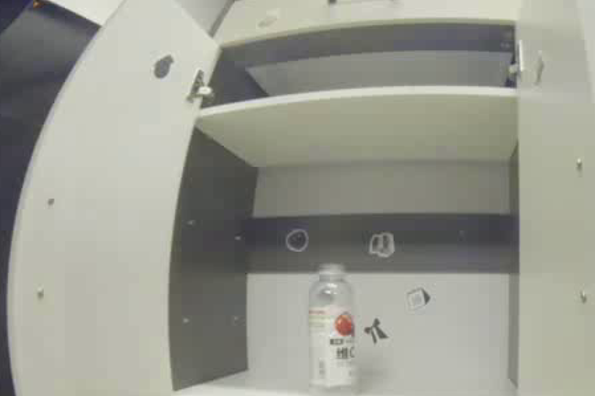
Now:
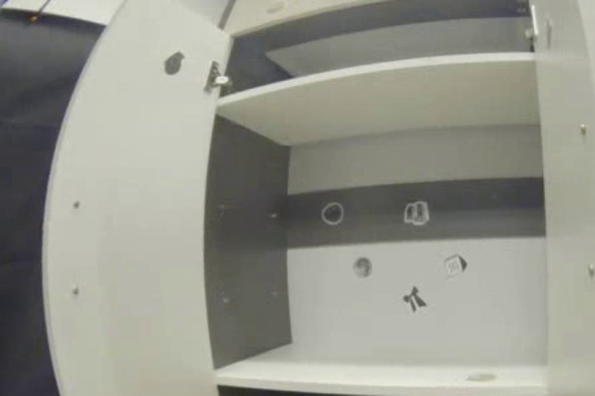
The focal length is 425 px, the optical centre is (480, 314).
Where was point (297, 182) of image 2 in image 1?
[263, 205]
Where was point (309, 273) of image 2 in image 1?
[269, 300]
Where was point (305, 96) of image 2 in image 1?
[285, 115]
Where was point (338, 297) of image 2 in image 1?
[297, 325]
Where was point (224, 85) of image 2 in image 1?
[206, 96]
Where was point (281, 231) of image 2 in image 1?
[243, 254]
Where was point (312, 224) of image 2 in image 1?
[275, 250]
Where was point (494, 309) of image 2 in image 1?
[455, 342]
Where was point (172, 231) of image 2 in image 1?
[142, 242]
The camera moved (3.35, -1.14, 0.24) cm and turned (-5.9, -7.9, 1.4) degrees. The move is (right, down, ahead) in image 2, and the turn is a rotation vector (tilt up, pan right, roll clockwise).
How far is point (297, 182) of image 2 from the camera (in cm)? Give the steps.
In image 1: (263, 205)
Lens distortion: too large to triangulate
Estimated depth ~ 74.3 cm
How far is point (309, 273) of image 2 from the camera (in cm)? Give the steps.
In image 1: (269, 300)
Lens distortion: too large to triangulate
Estimated depth ~ 77.1 cm
